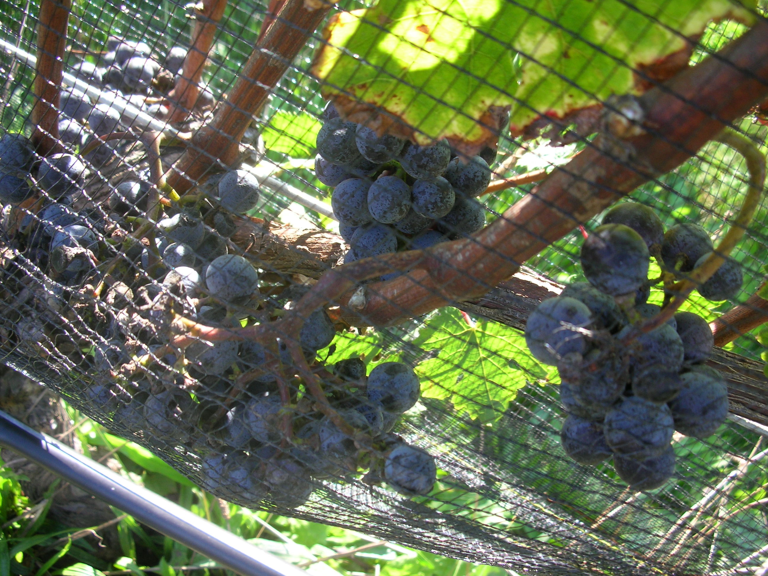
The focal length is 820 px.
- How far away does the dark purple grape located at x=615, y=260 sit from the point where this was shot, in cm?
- 17.9 cm.
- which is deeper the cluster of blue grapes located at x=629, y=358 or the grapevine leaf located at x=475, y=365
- The grapevine leaf.
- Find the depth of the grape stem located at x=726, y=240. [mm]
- 181 mm.
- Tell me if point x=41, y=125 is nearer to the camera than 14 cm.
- No.
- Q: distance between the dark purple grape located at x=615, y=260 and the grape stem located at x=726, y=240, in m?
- 0.025 m.
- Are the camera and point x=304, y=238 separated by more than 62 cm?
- No.
